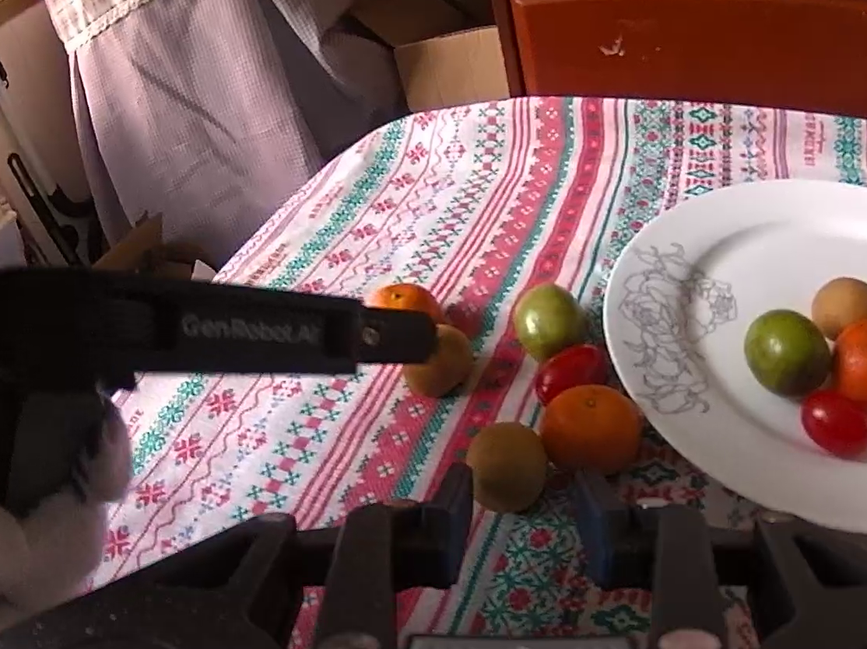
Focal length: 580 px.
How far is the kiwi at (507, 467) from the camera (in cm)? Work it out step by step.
Physical span ≈ 2.8 cm
Opposite edges: (498, 423), (517, 510)
Span in pixels = √((517 − 498)² + (510 − 423)²) = 89 px
Distance = focal length × physical span ÷ span in pixels = 580 × 2.8 ÷ 89 = 18.2 cm
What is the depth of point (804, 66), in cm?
29.1
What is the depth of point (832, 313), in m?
0.200
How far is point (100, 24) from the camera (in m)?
0.378
